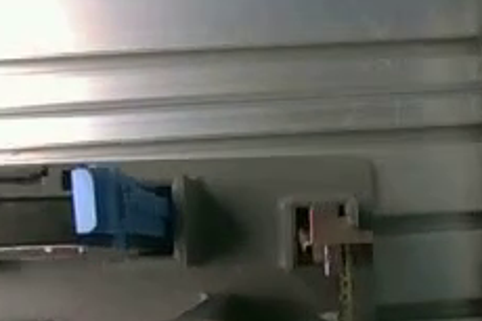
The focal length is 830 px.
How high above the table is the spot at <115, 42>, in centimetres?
It's 0.0 cm up.

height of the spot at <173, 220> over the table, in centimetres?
Its height is 4.2 cm.

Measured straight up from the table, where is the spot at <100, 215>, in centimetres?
It's 16.0 cm up.

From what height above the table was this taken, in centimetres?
The camera is at 37.5 cm.

